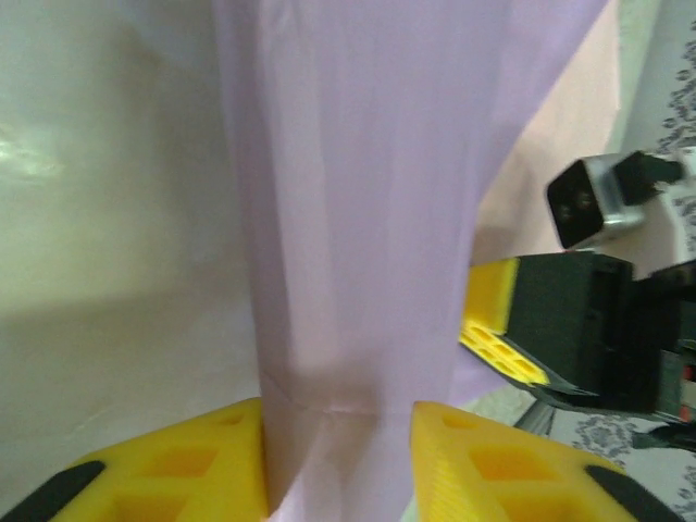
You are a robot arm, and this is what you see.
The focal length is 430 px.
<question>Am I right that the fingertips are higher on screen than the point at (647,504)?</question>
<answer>Yes</answer>
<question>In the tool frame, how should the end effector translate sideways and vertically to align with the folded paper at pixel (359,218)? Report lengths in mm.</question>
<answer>5 millimeters right / 24 millimeters up</answer>
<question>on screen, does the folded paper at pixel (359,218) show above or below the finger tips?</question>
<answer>Above</answer>
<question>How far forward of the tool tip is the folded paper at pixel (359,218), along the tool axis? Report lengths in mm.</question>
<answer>About 64 millimeters</answer>
